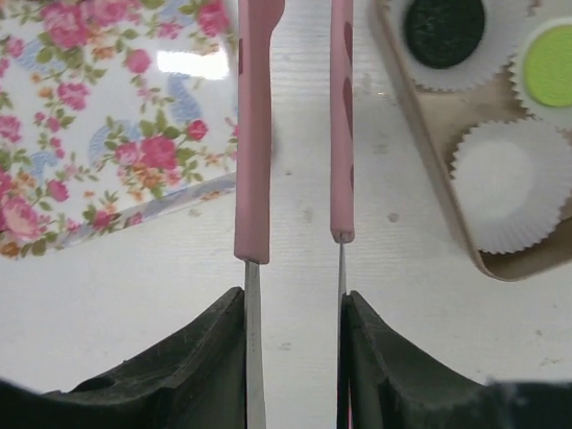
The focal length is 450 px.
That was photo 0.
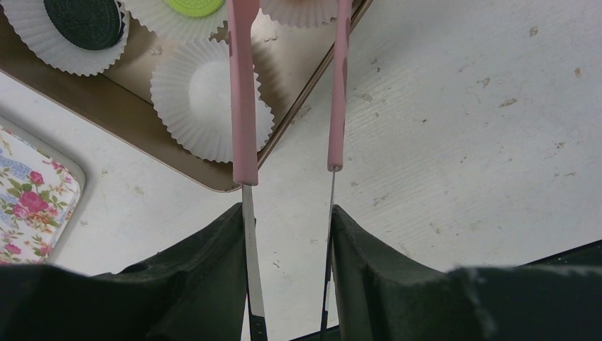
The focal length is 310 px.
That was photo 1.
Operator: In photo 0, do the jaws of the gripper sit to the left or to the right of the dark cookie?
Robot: left
